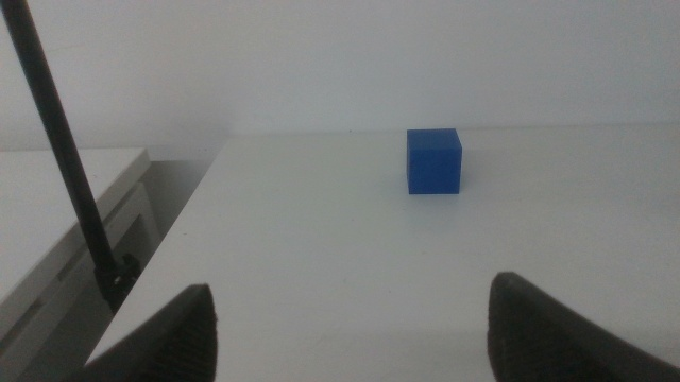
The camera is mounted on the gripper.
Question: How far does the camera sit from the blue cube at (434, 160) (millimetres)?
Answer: About 455 mm.

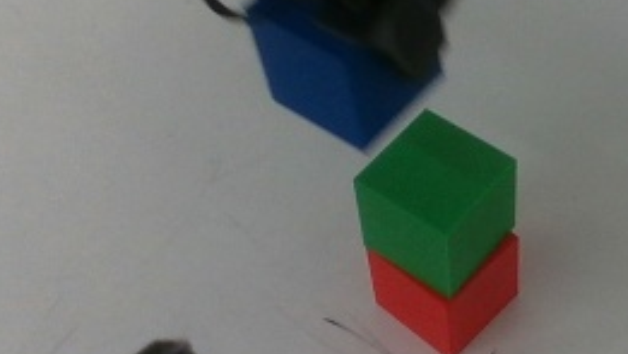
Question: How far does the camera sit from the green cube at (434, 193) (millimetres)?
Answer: About 445 mm.

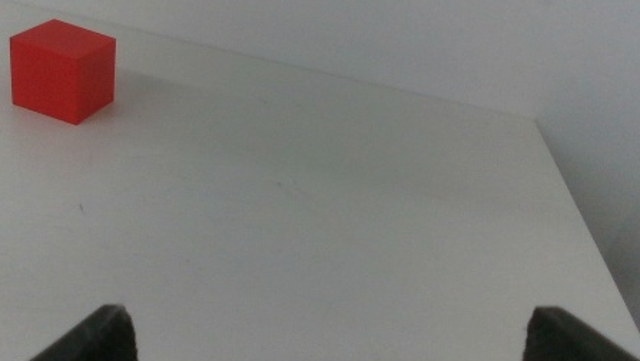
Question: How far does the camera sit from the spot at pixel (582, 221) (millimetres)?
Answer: About 499 mm.

